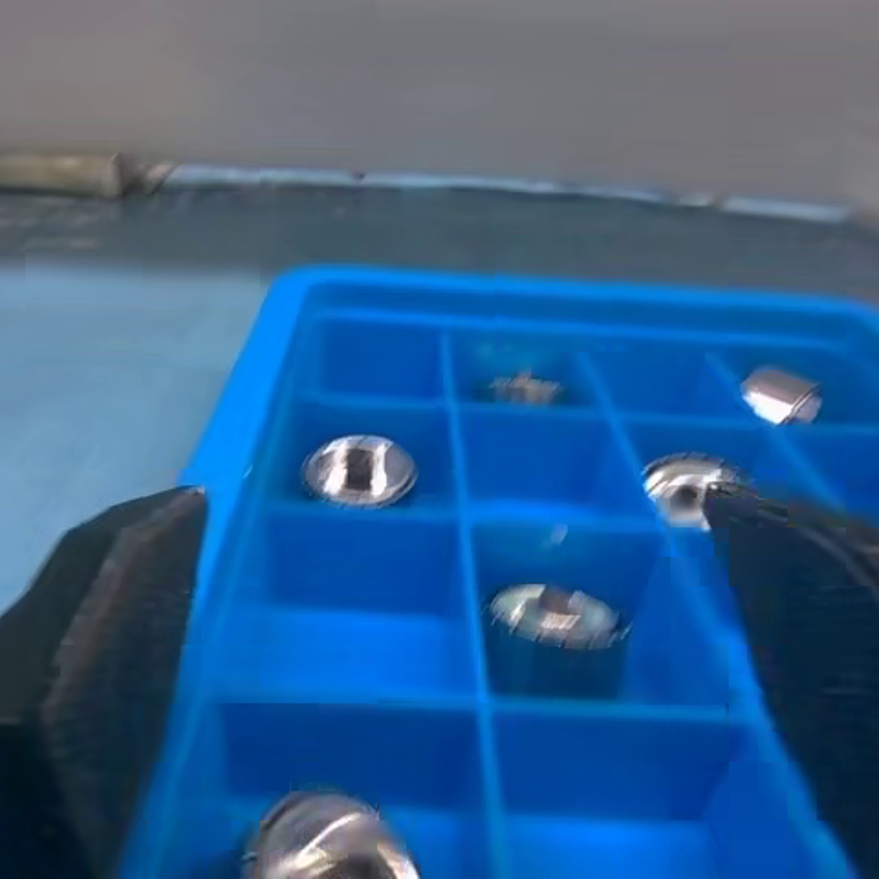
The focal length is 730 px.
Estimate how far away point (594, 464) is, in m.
0.245
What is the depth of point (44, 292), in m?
0.396
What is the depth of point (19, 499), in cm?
24.0
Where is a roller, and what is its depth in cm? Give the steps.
Location: (325, 837)
Edges: (251, 835), (394, 835)
Apparent size = 394 - 251 = 143 px
Actual size ~ 2.4 cm
Distance = focal length * actual size / apparent size = 730 * 2.4 / 143 = 12.3 cm
